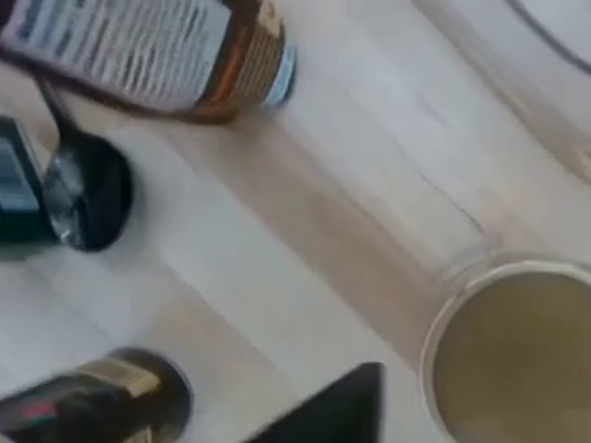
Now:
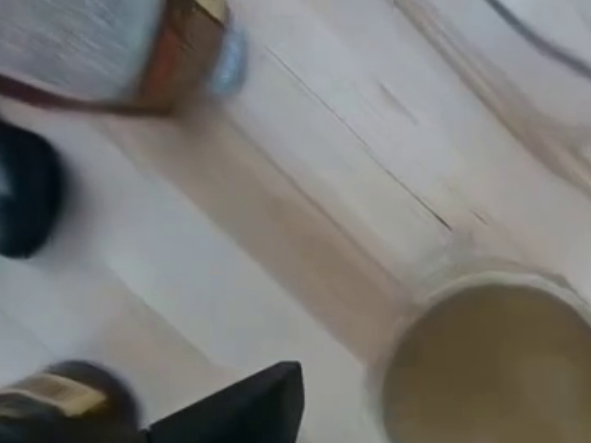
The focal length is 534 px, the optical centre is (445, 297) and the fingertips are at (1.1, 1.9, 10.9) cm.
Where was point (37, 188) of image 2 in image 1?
[112, 190]
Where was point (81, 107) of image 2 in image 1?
[159, 117]
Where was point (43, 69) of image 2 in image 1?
[128, 82]
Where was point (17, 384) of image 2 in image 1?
[85, 366]
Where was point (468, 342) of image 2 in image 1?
[511, 325]
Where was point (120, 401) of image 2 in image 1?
[173, 384]
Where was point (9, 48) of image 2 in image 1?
[102, 62]
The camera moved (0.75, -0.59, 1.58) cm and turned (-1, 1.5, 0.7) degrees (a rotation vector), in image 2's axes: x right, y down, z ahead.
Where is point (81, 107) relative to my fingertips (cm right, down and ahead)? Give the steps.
In image 1: (159, 117)
Lens distortion: small
Without the rotation = (159, 117) rotated by (1, -1.5, -0.7) degrees = (137, 108)
Parallax in x = 137 - 81 = 56 px
Pixels from centre = 137 - 445 = -308 px
Depth = (focal length * move right - pixels from centre * move ahead) / parallax = (534 * 0.75 - (-308) * 1.58) / 56 = (400.5 - (-486.64)) / 56 = 887.14 / 56 = 15.8 cm
Right of the camera: about -10.9 cm
Down from the camera: about -5.7 cm
From the fingertips = (right, down, depth) - fingertips = (-10.9, -5.7, 15.8) - (1.1, 1.9, 10.9) = (-12.0, -7.6, 4.9) cm
Would the fingertips close on that exact spot? no
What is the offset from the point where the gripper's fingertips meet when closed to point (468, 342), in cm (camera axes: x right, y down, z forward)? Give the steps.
In image 1: (511, 325)
Lens distortion: small
Without the rotation = (511, 325) rotated by (1, -1.5, -0.7) degrees = (497, 315)
Parallax in x = 497 - 468 = 29 px
Pixels from centre = 497 - 445 = 52 px
Depth = (focal length * move right - pixels from centre * move ahead) / parallax = (534 * 0.75 - 52 * 1.58) / 29 = (400.5 - 82.16) / 29 = 318.34 / 29 = 11.0 cm
Right of the camera = (x - centre x) * depth / focal length = (468 - 445) * 11.0 / 534 = 0.5 cm
Down from the camera = (y - centre y) * depth / focal length = (342 - 297) * 11.0 / 534 = 0.9 cm
From the fingertips = (right, down, depth) - fingertips = (0.5, 0.9, 11.0) - (1.1, 1.9, 10.9) = (-0.6, -1.0, 0.1) cm
Would the fingertips close on that exact spot? yes
